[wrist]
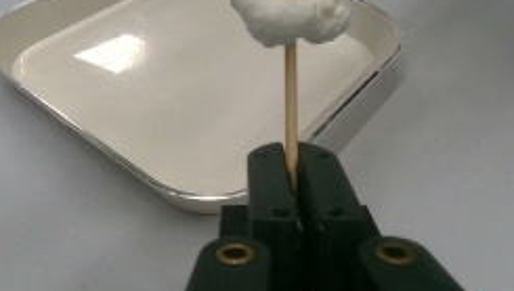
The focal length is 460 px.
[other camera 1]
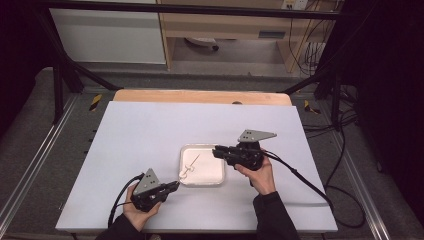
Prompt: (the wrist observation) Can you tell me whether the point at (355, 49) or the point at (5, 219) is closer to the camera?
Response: the point at (5, 219)

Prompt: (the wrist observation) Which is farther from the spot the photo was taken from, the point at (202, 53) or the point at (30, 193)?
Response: the point at (202, 53)

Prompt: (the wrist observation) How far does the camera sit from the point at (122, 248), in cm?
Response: 14.8 centimetres

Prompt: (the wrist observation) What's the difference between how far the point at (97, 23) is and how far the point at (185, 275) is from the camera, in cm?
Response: 8.8 centimetres

